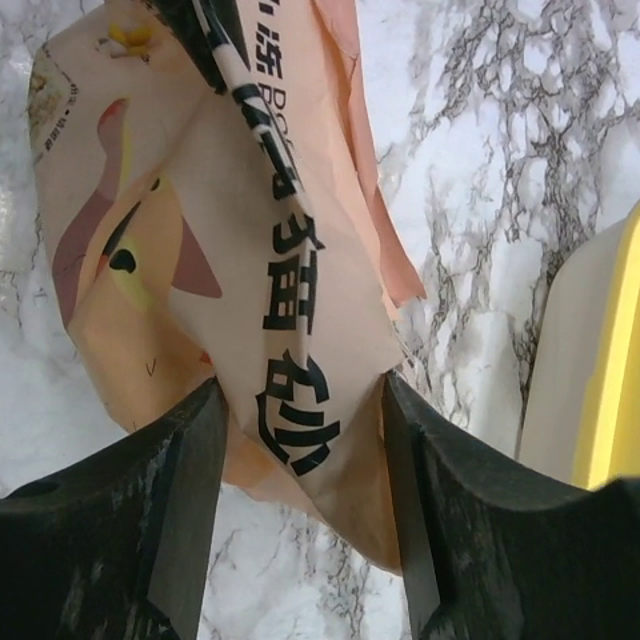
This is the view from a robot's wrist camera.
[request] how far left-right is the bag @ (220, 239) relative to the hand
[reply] Left by 21 mm.
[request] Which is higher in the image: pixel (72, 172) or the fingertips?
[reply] Pixel (72, 172).
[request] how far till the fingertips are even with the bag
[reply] 23 mm.
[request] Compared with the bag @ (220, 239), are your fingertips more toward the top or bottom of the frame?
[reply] Bottom.
